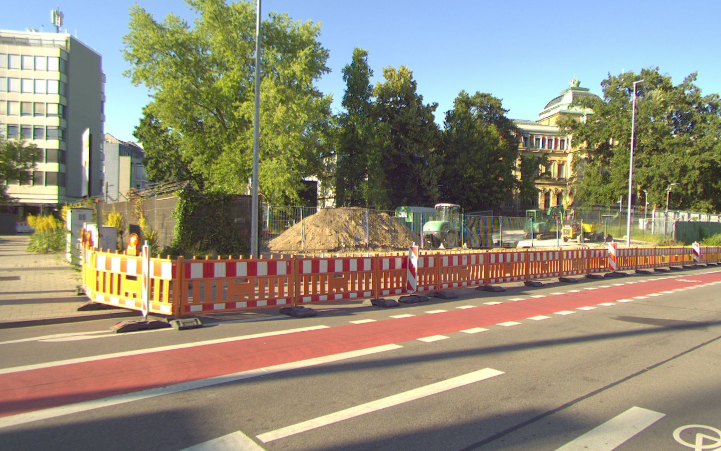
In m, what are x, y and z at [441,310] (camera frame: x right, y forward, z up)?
(1.63, 9.45, -1.64)

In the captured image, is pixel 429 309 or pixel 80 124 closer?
pixel 429 309

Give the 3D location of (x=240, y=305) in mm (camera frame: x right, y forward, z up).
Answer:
(-2173, 8584, -1393)

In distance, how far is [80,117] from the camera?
243 feet

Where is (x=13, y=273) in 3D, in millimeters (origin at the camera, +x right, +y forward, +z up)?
(-9496, 13011, -1266)

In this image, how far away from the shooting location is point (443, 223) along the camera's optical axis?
1089 inches

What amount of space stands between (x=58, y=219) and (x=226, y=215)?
43.8 ft

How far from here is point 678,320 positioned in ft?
27.0

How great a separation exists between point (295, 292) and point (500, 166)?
42030 mm

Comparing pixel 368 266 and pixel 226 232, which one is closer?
pixel 368 266

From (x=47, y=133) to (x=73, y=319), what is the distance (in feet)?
261

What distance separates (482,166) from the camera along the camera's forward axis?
163ft

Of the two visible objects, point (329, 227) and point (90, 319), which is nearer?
point (90, 319)

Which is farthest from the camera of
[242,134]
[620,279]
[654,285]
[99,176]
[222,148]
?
[99,176]

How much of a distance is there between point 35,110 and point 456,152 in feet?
199

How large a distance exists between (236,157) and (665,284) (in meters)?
31.5

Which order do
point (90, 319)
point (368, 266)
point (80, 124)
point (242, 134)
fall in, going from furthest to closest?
point (80, 124) > point (242, 134) > point (368, 266) > point (90, 319)

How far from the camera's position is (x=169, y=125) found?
45.7 metres

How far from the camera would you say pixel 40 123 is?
6877cm

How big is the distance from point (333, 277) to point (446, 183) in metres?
39.7

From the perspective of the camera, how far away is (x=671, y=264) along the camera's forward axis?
75.4 ft

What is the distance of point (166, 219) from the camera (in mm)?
14539

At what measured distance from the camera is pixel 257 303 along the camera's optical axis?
345 inches
